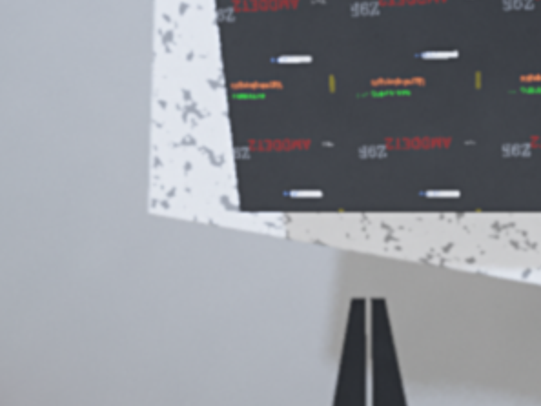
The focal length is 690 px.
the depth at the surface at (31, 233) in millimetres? From the lens, the surface at (31, 233) is about 1193 millimetres away.
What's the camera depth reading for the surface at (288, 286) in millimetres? The z-distance from the camera to the surface at (288, 286) is 1110 millimetres.
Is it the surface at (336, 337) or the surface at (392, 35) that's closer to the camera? When the surface at (336, 337) and the surface at (392, 35) are compared by distance to the camera, the closer is the surface at (392, 35).
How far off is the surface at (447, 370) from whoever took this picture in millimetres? The distance between the lens and the surface at (447, 370) is 1095 millimetres.
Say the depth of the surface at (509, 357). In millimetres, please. In camera coordinates, the surface at (509, 357) has a depth of 1059 millimetres.
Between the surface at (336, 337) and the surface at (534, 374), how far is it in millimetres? The estimated distance from the surface at (336, 337) to the surface at (534, 374) is 316 millimetres.
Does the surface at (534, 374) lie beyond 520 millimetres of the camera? yes
